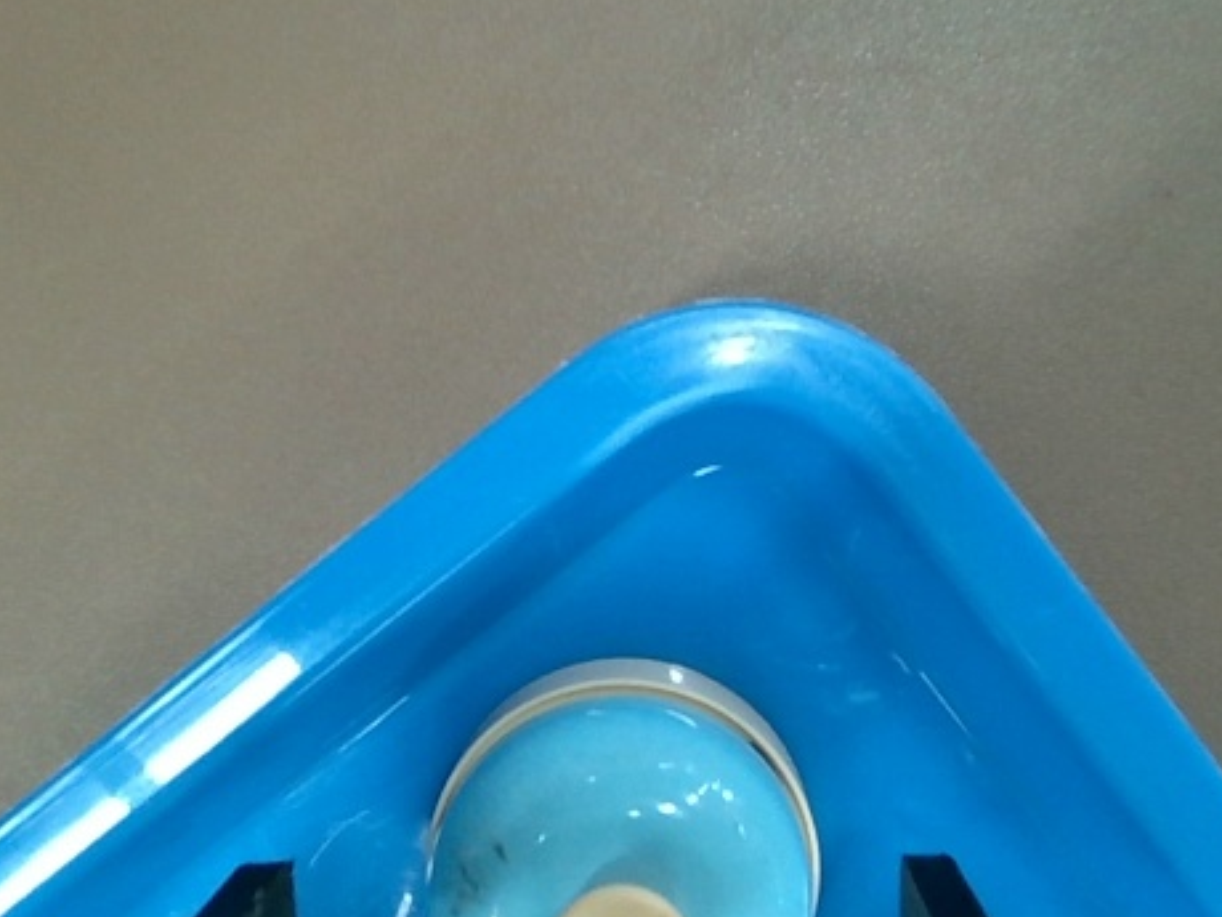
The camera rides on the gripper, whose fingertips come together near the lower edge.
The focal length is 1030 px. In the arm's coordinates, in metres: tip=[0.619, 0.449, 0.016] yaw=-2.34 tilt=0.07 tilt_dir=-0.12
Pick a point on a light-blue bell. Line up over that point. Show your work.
Light-blue bell: at (620, 913)
Where the gripper would land: (597, 878)
Offset right in the image ≈ 0.006 m
Offset up in the image ≈ 0.007 m, after correcting for the viewing angle (in raw pixels, the point is below the landing spot)
Image right, in the arm's axes = (cos(yaw), sin(yaw)) = (cos(-2.34), sin(-2.34)) = (-0.696, -0.718)
Image up, in the arm's axes = (-sin(yaw), cos(yaw)) = (0.718, -0.696)
Move = offset right × image right + offset up × image up = 0.006 × (-0.696, -0.718) + 0.007 × (0.718, -0.696) = (0.001, -0.009) m
Target = tip + move = (0.619, 0.449) + (0.001, -0.009) = (0.620, 0.440) m
Distance to move = √(0.001² + (-0.009)²) = 0.009 m
Lined up before the move (within 0.02 m)? 0.009 < 0.02, so yes
